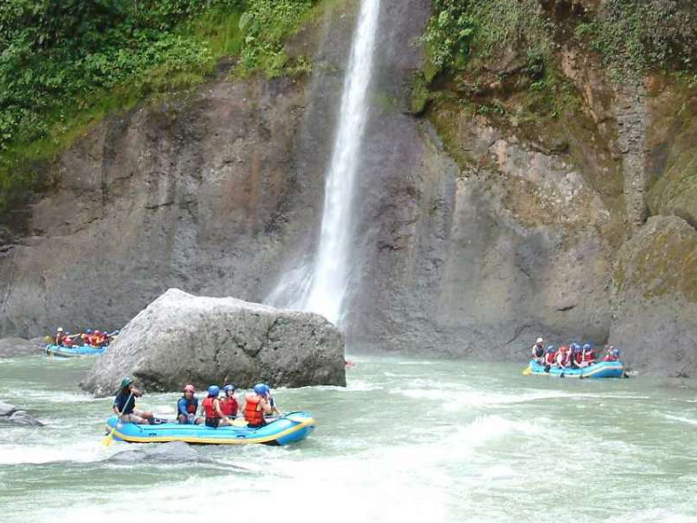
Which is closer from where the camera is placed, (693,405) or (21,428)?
(21,428)

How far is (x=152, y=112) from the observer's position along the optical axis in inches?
1449

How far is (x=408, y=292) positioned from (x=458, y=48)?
7.85 m

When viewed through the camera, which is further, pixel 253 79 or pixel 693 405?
pixel 253 79

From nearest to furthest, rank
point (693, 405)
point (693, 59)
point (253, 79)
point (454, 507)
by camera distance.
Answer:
point (454, 507) → point (693, 405) → point (693, 59) → point (253, 79)

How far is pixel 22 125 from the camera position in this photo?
37.9 metres

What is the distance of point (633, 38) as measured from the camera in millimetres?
31078

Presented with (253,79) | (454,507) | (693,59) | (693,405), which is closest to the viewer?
(454,507)

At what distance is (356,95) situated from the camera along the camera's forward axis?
35874 mm

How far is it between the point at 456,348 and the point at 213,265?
8.81 m

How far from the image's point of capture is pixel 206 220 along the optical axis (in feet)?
117

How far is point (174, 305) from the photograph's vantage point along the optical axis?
21.1 meters

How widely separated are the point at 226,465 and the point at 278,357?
7200 millimetres

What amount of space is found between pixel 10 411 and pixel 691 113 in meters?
19.9

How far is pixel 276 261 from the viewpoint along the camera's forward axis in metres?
34.9

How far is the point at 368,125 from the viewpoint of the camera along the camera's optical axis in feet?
115

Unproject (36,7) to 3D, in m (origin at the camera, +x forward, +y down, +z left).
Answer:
(38.54, -8.82, 10.84)

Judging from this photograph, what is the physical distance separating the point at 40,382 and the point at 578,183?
52.4ft

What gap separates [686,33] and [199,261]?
16092mm

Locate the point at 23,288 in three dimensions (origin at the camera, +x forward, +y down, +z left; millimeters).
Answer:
(35979, 861, 10516)

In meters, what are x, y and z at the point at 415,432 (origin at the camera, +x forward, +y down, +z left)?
(17.01, 2.63, -1.02)

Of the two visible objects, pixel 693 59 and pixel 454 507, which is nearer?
pixel 454 507

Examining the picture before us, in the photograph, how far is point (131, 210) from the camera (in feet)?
119
